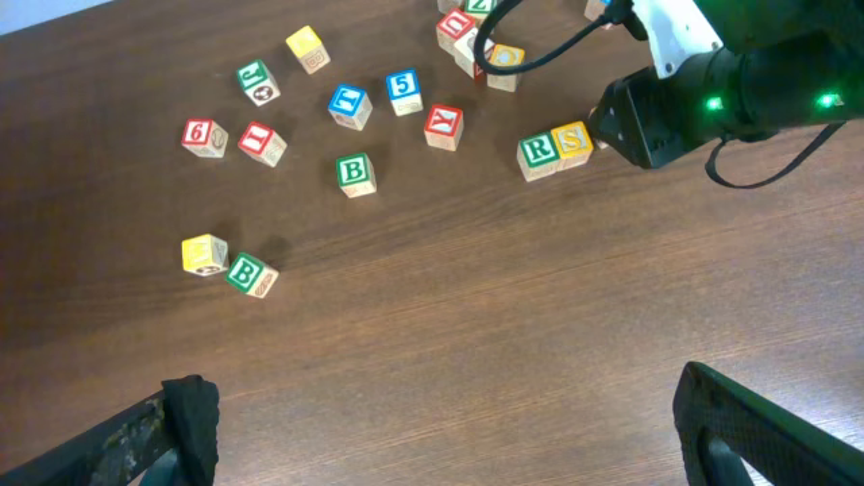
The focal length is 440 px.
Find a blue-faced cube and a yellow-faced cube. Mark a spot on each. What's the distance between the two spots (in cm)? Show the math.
Blue-faced cube: at (402, 81), depth ≈ 43.5 cm
Yellow-faced cube: at (205, 249), depth ≈ 41.5 cm
Gap across the image ≈ 24.9 cm
Depth gap = 43.5 - 41.5 = 2.0 cm
Total distance = √(gap across the image² + depth gap²) = √(24.9² + 2.0²) = 25.0 cm
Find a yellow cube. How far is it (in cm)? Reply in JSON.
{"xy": [304, 42], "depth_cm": 46.5}
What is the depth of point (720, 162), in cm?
40.5
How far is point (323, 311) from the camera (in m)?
0.418
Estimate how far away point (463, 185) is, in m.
0.432
